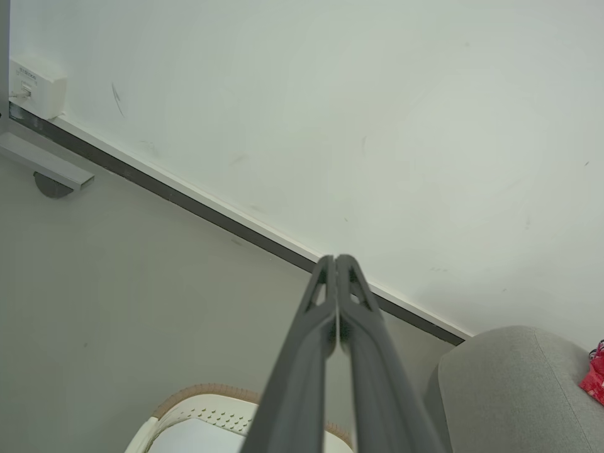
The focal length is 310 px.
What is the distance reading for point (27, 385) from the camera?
412mm

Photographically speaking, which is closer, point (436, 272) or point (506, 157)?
point (506, 157)

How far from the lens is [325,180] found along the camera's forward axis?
0.685m

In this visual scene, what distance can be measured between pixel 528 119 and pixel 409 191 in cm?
25.8

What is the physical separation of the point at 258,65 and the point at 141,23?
8.62 inches

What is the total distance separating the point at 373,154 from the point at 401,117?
9.0 cm

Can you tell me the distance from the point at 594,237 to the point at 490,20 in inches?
21.94

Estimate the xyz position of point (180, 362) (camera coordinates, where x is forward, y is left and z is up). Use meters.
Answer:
(0.525, 0.206, -0.231)

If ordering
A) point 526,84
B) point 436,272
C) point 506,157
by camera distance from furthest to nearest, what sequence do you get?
point 436,272 → point 506,157 → point 526,84

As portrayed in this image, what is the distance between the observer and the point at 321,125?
621mm

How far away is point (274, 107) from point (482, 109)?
397mm

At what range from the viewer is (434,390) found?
0.631m

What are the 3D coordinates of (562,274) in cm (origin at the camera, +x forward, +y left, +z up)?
(71.8, -67.2, -12.2)

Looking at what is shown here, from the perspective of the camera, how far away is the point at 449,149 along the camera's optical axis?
1.979 ft

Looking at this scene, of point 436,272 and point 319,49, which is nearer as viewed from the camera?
point 319,49

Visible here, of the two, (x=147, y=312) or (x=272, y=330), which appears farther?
(x=272, y=330)

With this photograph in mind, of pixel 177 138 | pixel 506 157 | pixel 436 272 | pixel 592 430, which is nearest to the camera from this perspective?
pixel 592 430

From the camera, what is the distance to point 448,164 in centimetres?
62.0

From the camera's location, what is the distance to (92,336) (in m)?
0.493

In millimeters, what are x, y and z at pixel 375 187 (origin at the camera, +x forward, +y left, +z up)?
(676, -164, 86)

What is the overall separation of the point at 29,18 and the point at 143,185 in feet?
1.194

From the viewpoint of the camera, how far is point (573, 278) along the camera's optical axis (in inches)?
28.36

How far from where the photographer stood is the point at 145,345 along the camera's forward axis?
1.705 ft
